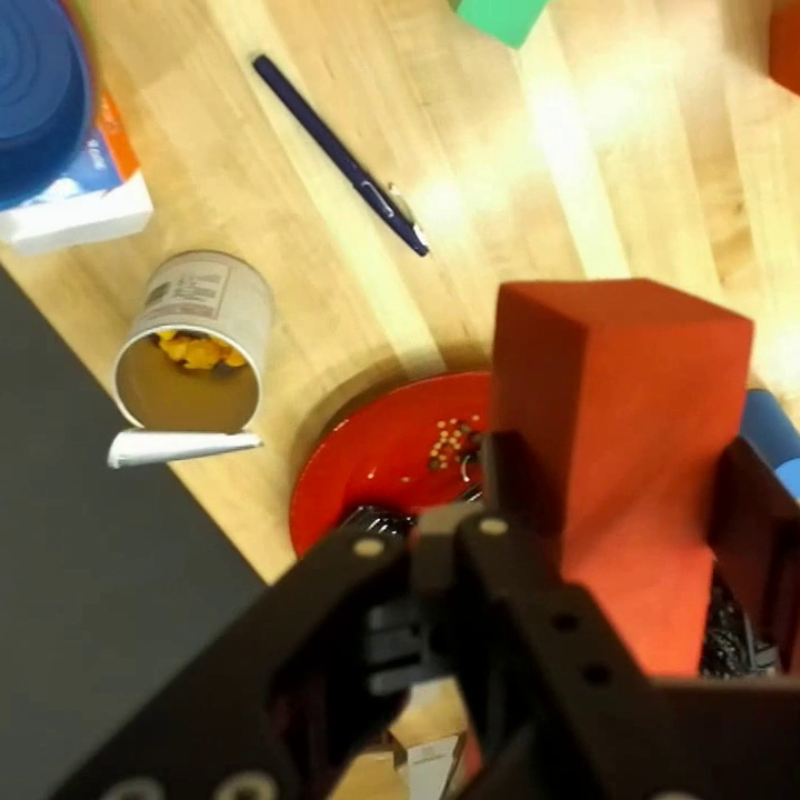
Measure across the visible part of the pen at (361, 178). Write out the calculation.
True size ≈ 13.9 cm
Edges: (253, 58), (428, 252)
Size in the image = √((428 − 253)² + (252 − 58)²) = 261 px
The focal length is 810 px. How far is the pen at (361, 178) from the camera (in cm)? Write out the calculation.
Distance from the camera = focal length × true size ÷ size in the image = 810 × 13.9 ÷ 261 = 43.1 cm
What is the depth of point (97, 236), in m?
0.442
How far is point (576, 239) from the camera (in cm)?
50.2
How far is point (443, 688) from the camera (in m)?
0.748
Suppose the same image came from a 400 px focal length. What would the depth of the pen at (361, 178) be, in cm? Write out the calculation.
Distance from the camera = focal length × true size ÷ size in the image = 400 × 13.9 ÷ 261 = 21.3 cm
